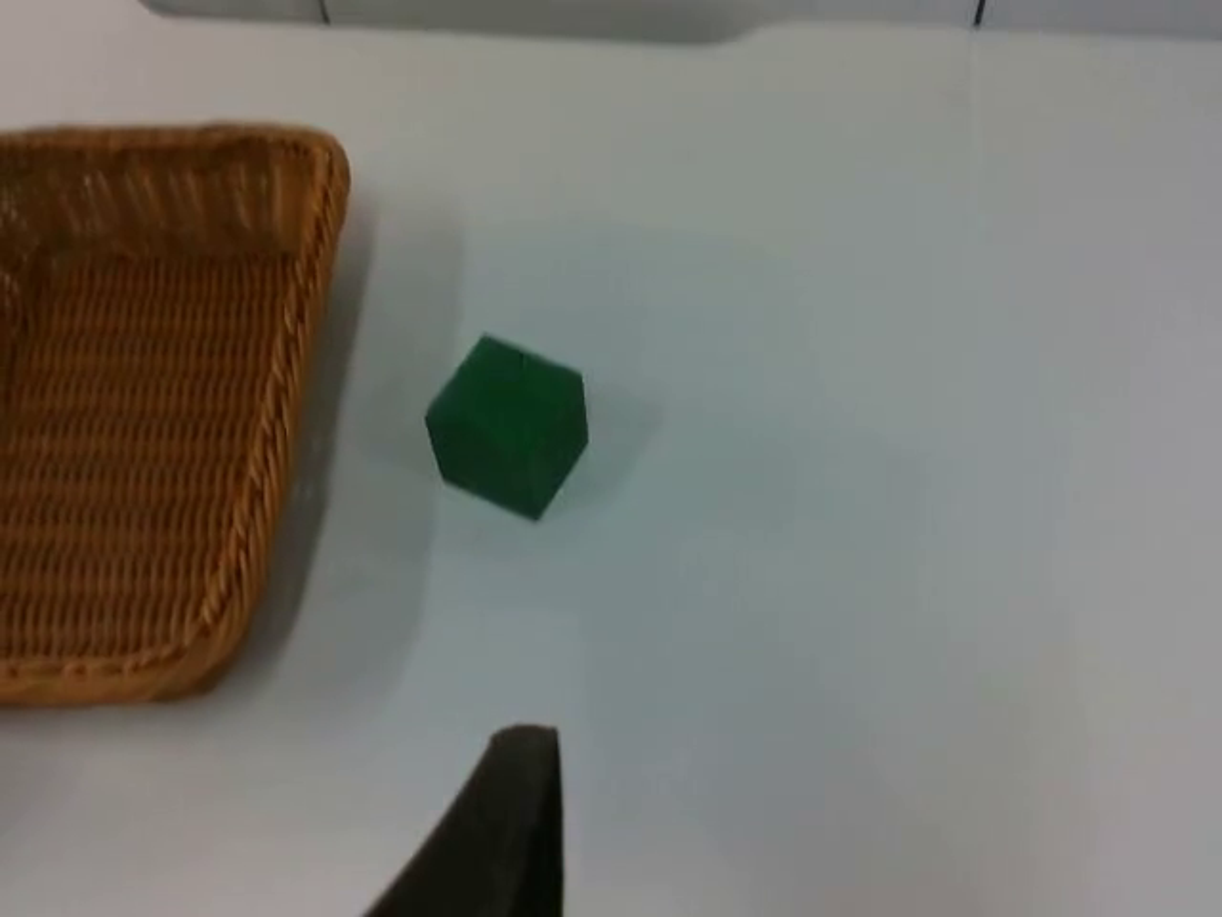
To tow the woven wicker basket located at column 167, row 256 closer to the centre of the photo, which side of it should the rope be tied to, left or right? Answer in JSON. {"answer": "right"}
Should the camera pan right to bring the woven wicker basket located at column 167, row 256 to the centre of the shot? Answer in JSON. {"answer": "no"}
